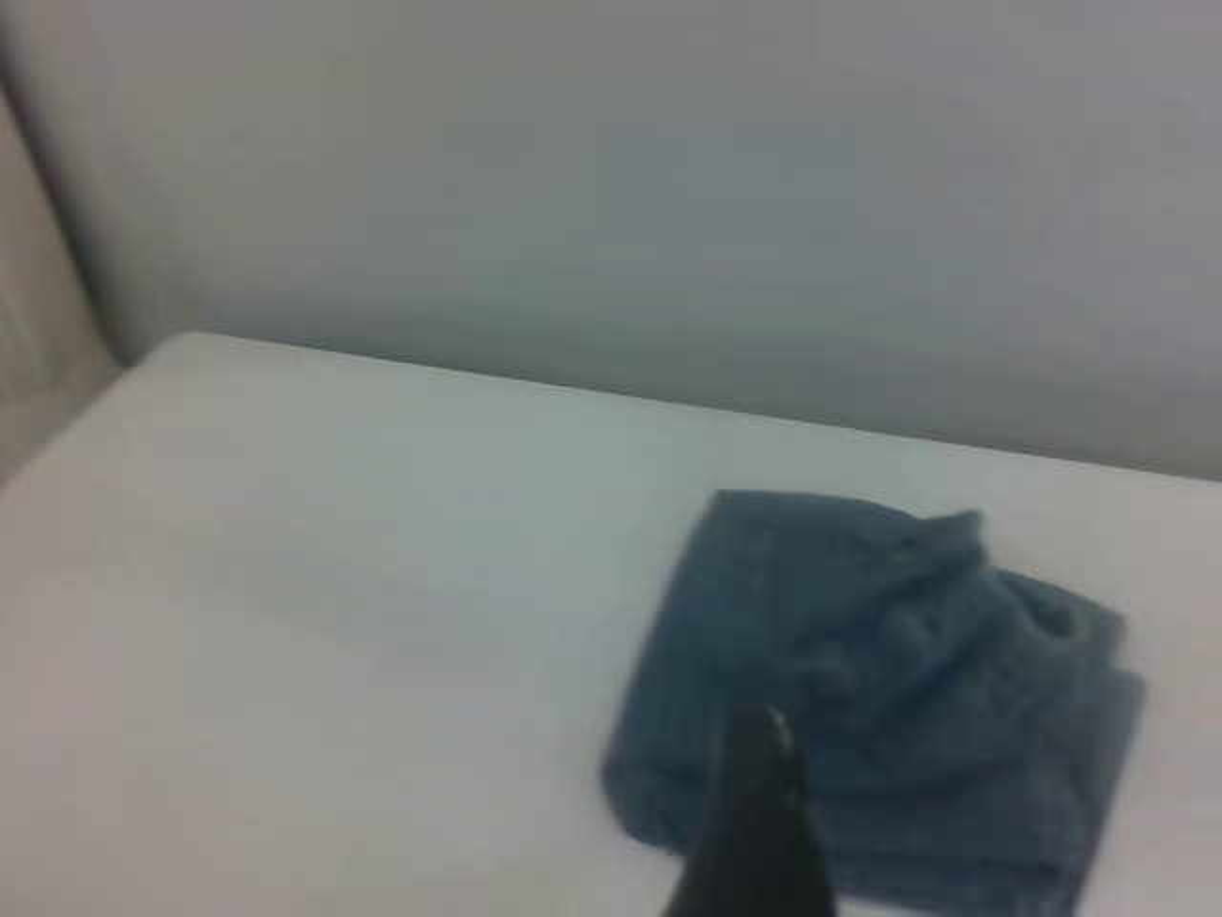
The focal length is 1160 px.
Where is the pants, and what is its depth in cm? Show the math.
Position in the image: (879, 688)
Opposite edges: (646, 639), (1121, 756)
Apparent span = √((1121 − 646)² + (756 − 639)²) = 489 px
Physical span ≈ 28.0 cm
Depth = focal length × physical span ÷ apparent span = 1160 × 28.0 ÷ 489 = 66.4 cm
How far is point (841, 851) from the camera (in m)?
0.625
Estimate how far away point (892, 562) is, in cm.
68.6
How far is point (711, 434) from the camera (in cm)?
91.0
